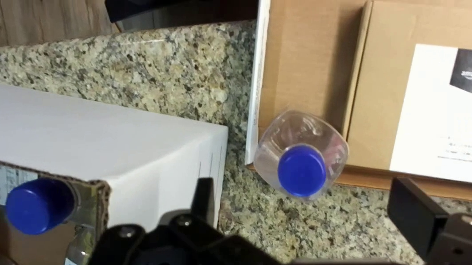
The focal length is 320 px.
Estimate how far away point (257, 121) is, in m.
0.38
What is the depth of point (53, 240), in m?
0.45
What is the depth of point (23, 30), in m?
1.30
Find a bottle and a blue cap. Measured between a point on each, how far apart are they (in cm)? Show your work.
Bottle: pixel (301, 153), depth ~ 20.0 cm
Blue cap: pixel (301, 170), depth ~ 19.9 cm
Gap across the image ~ 1.1 cm
Depth gap = 20.0 - 19.9 = 0.1 cm
Straight-line distance = sqrt(gap across the image**2 + depth gap**2) = sqrt(1.1**2 + 0.1**2) = 1.1 cm
